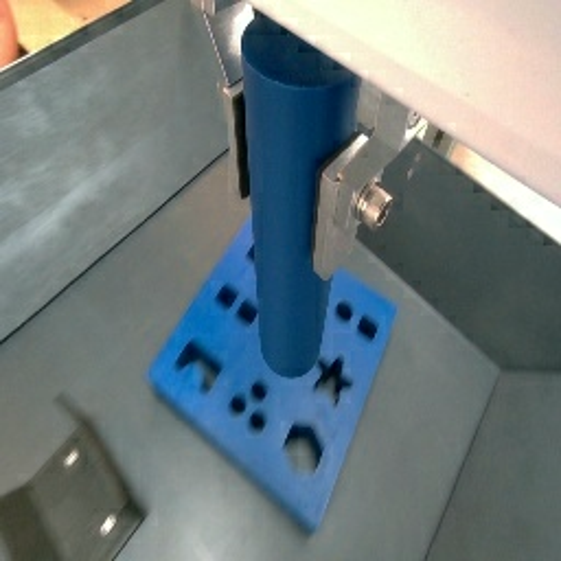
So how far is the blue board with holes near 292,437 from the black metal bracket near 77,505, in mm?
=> About 248 mm
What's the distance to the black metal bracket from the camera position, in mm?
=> About 376 mm
